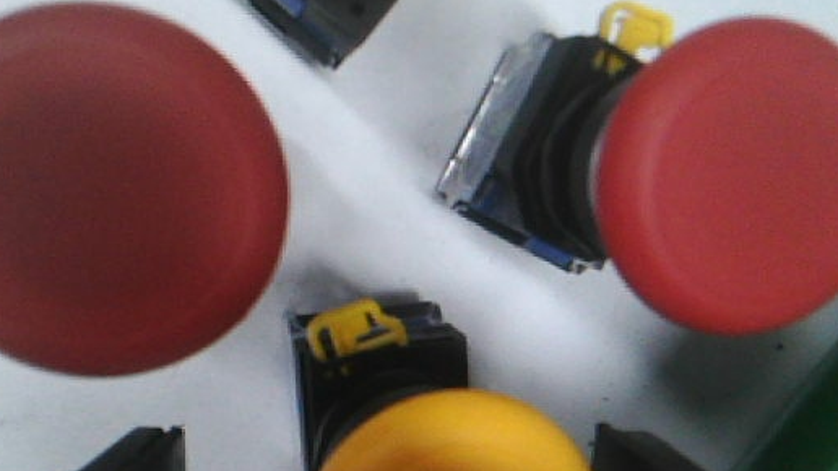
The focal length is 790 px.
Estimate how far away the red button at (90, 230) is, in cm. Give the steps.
Actual size ≈ 3.7 cm
Opposite edges: (90, 4), (90, 372)
Size in pixels = 372 − 4 = 368 px
Distance from the camera = focal length × actual size / size in pixels = 790 × 3.7 / 368 = 7.9 cm
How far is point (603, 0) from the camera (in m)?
0.165
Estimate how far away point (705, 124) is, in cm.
9.3
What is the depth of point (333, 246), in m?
0.162
